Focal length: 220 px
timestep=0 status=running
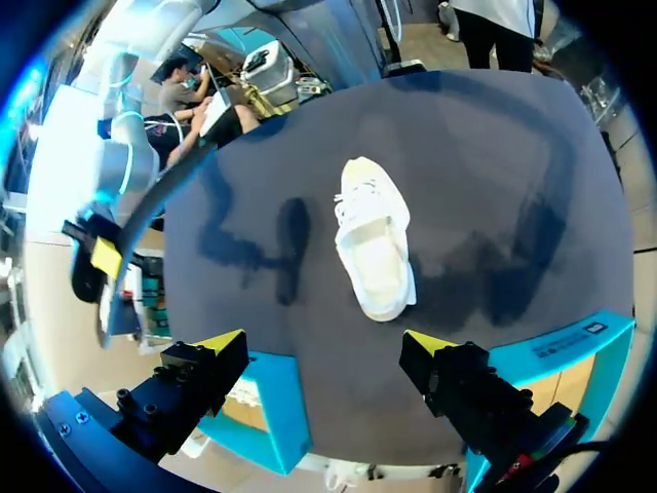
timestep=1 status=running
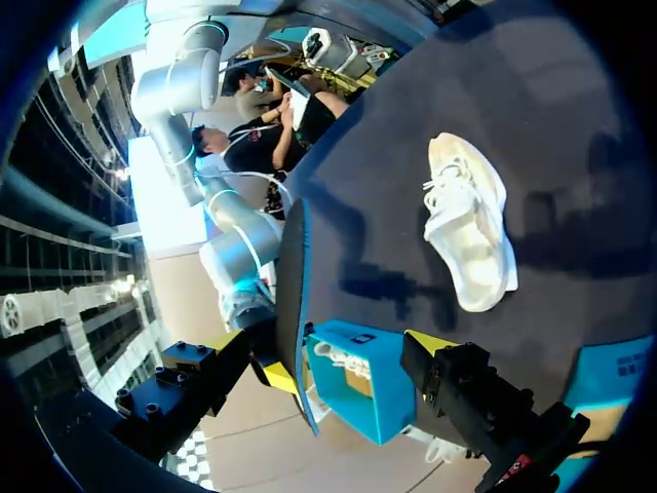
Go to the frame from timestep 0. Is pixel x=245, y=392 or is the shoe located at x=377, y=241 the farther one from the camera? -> Pixel x=245, y=392
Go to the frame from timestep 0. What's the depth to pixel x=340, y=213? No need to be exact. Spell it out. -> Three hundred twenty-one millimetres
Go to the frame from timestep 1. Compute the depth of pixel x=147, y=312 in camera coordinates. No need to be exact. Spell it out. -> Four thousand two hundred thirty-two millimetres
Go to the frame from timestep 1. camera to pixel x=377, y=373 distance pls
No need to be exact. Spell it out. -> Four hundred ten millimetres
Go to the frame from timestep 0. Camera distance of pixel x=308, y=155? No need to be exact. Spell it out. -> Four hundred seventy-five millimetres
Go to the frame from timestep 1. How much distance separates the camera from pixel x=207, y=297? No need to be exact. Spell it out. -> Two thousand sixty-nine millimetres
